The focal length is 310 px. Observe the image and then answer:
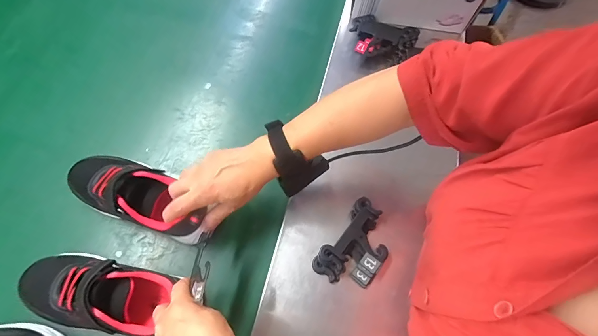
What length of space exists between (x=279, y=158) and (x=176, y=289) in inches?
6.97

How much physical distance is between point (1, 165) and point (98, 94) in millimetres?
176

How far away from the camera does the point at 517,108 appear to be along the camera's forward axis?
9.43 inches

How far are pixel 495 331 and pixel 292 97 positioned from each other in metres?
0.44

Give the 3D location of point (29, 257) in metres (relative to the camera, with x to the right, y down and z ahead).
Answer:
(-0.369, 0.123, 0.420)

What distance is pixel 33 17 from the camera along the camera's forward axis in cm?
57.7

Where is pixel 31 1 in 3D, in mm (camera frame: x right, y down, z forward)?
(-519, -323, 593)

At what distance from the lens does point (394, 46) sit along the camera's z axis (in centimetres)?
54.8

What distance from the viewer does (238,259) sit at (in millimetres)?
445

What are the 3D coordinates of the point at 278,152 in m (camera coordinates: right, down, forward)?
(-0.023, -0.018, 0.351)

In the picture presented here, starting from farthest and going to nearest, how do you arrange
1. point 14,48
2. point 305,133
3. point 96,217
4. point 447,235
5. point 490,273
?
point 14,48, point 96,217, point 305,133, point 447,235, point 490,273

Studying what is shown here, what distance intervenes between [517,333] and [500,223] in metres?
0.07

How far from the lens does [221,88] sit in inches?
21.51

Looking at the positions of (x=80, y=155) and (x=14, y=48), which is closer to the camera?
(x=80, y=155)

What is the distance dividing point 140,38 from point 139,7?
3.40 inches

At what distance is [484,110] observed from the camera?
0.26 m

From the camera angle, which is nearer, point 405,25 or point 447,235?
point 447,235

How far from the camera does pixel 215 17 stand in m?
0.62

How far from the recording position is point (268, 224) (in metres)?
0.45

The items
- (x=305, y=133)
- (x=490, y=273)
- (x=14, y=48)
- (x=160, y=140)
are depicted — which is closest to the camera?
(x=490, y=273)

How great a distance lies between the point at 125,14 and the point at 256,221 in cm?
48.8

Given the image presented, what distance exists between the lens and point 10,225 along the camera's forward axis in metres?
0.44

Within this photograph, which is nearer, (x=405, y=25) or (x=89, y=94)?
(x=89, y=94)
